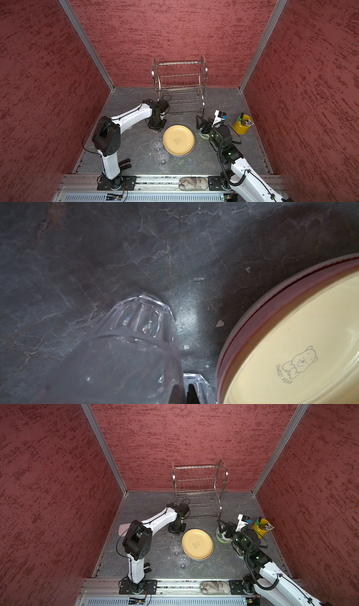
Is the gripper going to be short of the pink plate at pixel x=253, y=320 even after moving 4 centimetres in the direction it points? no
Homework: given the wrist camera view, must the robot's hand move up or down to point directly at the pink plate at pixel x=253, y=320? up
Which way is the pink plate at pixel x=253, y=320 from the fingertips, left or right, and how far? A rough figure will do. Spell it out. five centimetres right
